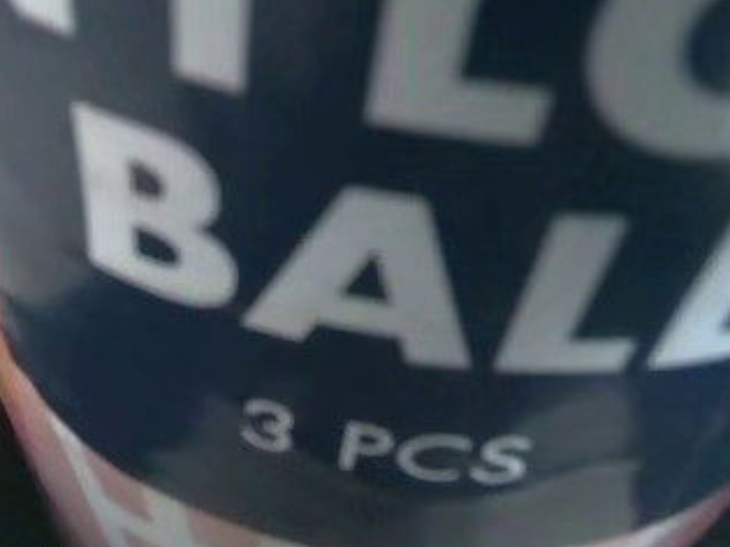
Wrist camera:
depth from camera for point x=77, y=453
(Unit: cm)
5.6 centimetres
depth from camera for point x=119, y=453
(Unit: cm)
5.4 centimetres
depth from camera for point x=130, y=522
(Unit: cm)
5.8 centimetres
